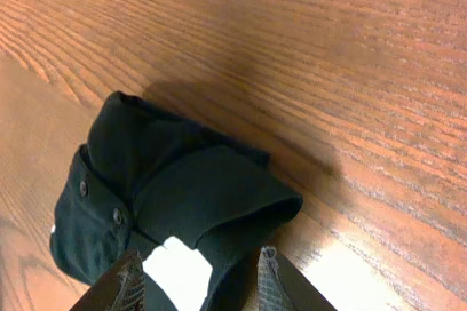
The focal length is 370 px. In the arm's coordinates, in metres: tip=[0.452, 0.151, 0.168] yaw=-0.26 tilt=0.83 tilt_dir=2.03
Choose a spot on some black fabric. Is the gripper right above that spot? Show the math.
Black fabric: pixel (180, 183)
Going straight down, the gripper lands at: (359, 231)
Error right in the image ≈ -0.091 m
Error up in the image ≈ 0.030 m
Image right, in the arm's axes = (cos(yaw), sin(yaw)) = (cos(-0.26), sin(-0.26)) = (0.966, -0.257)
Image up, in the arm's axes = (-sin(yaw), cos(yaw)) = (0.257, 0.966)
Move = error right × image right + error up × image up = -0.091 × (0.966, -0.257) + 0.030 × (0.257, 0.966) = (-0.080, 0.052) m
Target = tip + move = (0.452, 0.151) + (-0.080, 0.052) = (0.372, 0.203) m
Length of the move = √((-0.080)² + 0.052²) = 0.095 m
Lined up (within 0.02 m)? 0.095 ≥ 0.02, so no
